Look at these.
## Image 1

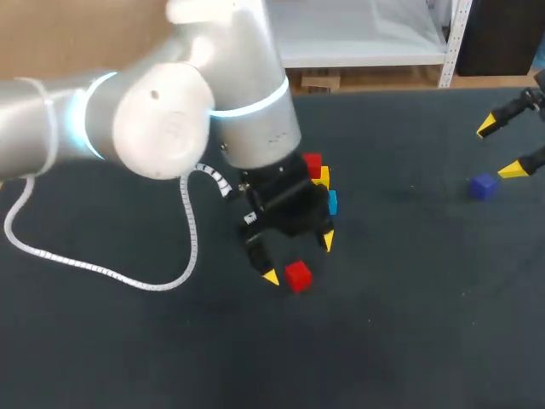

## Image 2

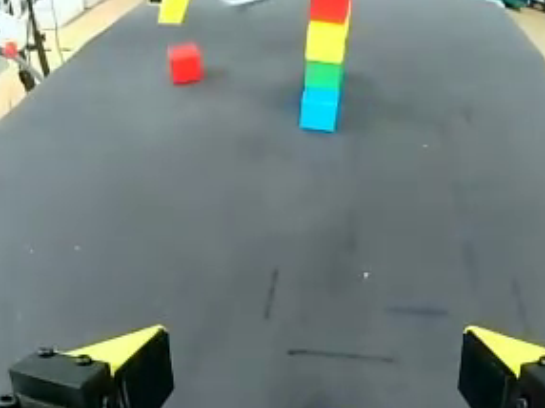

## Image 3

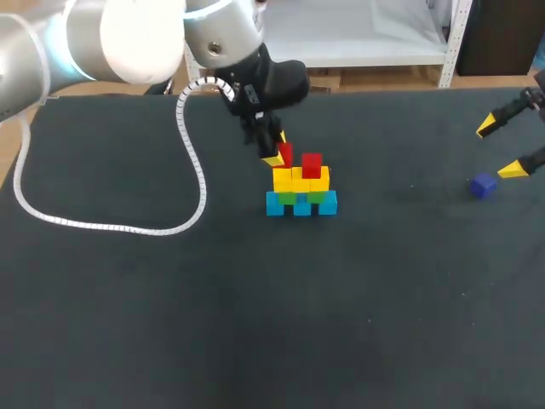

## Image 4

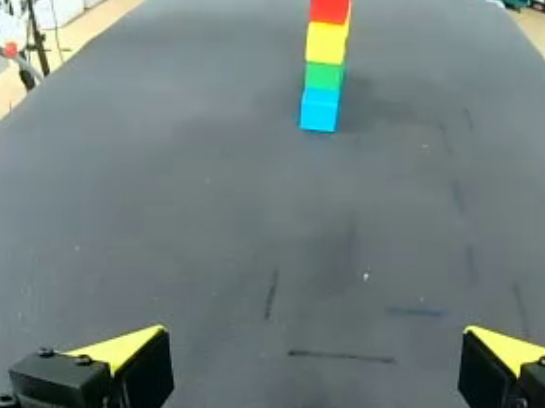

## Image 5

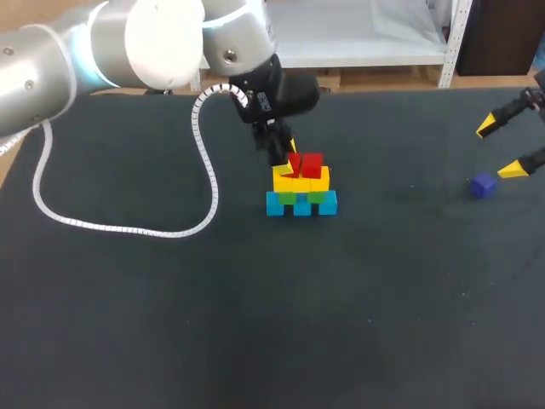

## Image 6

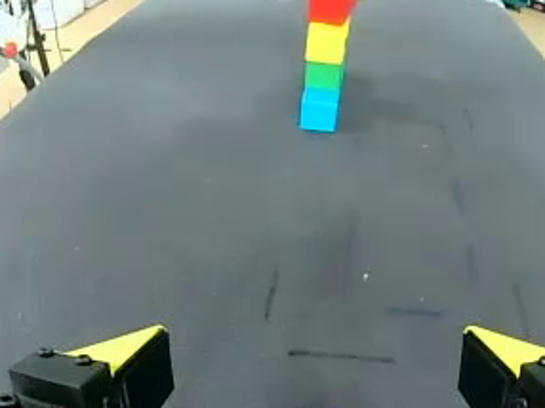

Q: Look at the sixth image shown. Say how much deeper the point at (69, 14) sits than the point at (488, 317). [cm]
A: 255.1
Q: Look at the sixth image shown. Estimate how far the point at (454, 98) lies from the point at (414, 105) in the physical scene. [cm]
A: 5.9
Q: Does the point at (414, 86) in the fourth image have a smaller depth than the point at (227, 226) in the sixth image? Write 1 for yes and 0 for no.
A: 0
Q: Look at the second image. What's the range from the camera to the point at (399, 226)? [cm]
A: 27.1
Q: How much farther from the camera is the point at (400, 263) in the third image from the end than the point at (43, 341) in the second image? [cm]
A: 4.2
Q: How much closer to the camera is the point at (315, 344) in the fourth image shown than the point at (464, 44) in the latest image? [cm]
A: 29.7
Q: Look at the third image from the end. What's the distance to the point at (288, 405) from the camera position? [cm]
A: 18.8
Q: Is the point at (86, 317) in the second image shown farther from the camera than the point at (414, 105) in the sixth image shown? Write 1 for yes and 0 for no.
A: 0
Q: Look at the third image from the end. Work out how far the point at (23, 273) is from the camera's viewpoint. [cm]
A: 24.0
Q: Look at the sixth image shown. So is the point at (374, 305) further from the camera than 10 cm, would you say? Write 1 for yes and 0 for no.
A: 1
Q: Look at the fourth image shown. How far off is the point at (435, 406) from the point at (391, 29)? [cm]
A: 50.9
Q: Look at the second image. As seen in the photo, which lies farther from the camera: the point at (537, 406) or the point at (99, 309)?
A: point at (99, 309)
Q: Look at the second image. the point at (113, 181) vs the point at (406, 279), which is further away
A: point at (113, 181)
